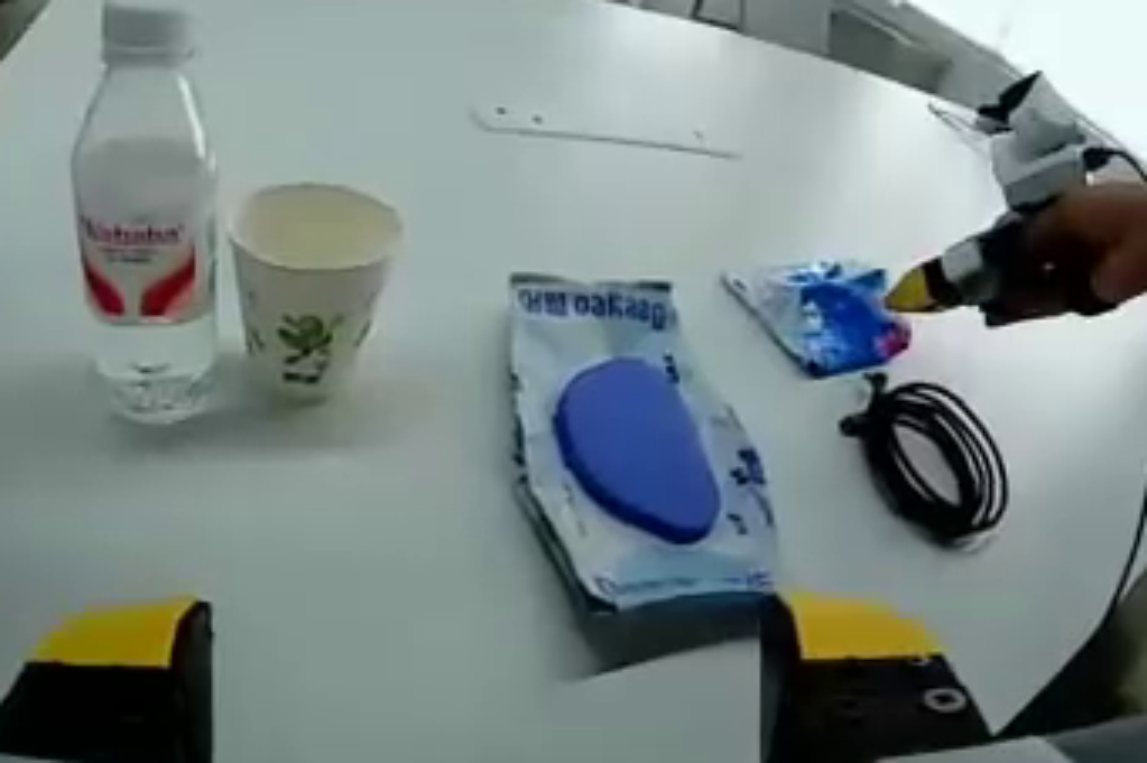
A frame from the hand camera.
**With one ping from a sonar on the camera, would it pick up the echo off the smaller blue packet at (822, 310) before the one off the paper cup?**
no

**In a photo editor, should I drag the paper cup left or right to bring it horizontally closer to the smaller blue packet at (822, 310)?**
right

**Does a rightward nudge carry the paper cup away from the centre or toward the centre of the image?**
toward the centre

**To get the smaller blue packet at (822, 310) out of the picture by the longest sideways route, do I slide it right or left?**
left

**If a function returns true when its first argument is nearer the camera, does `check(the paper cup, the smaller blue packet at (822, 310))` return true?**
yes

